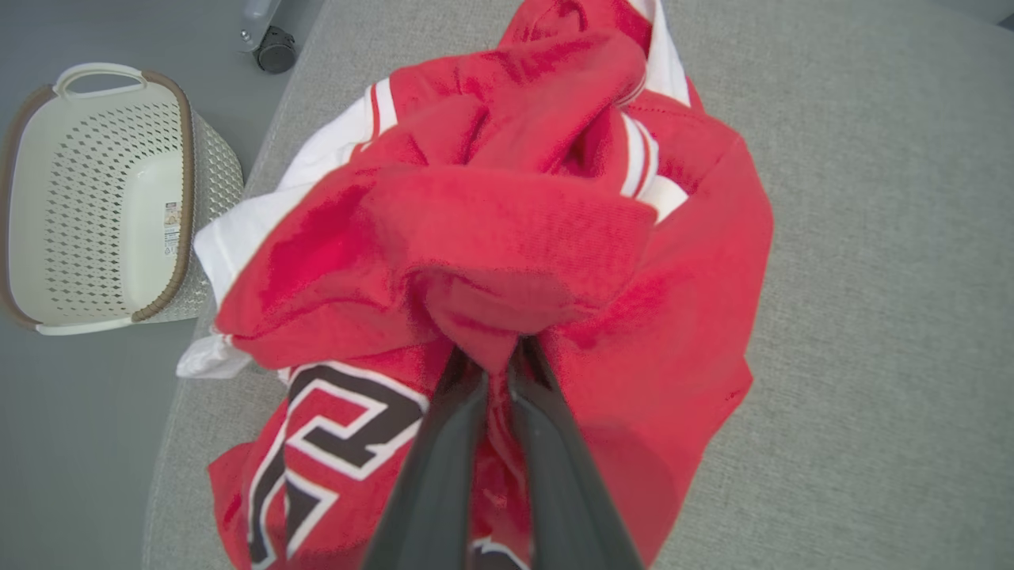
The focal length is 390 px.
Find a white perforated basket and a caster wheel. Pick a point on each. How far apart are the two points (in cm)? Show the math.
White perforated basket: pixel (121, 175), depth ≈ 56.1 cm
Caster wheel: pixel (276, 50), depth ≈ 57.4 cm
Difference across the image ≈ 30.1 cm
Depth difference = 57.4 - 56.1 = 1.3 cm
Distance = sqrt(difference across the image^2 + depth difference^2) = sqrt(30.1^2 + 1.3^2) = 30.1 cm
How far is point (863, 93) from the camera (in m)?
0.195
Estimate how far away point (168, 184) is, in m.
0.579
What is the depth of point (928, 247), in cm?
17.9
